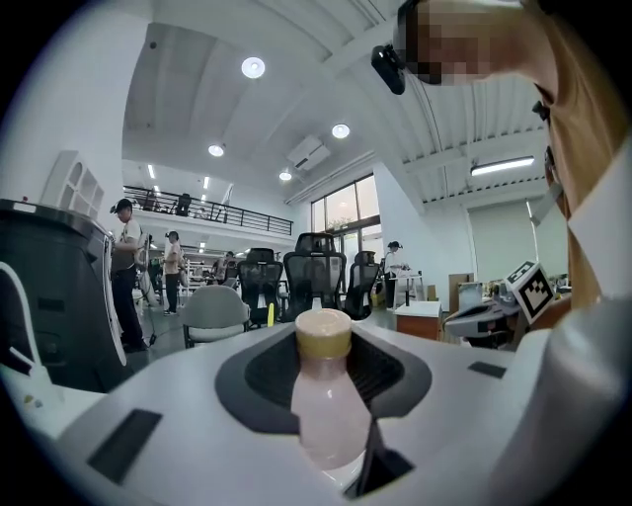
**what depth is point column 337, row 131 at
(Unit: m) Number only.**
3.43

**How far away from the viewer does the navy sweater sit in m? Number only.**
no navy sweater in this image

**Find a tan cap and give the pixel.**
column 323, row 334

**If you measured straight from point column 340, row 188 to point column 318, row 211 with a ruler, what would you get in m? Number only.**
1.33

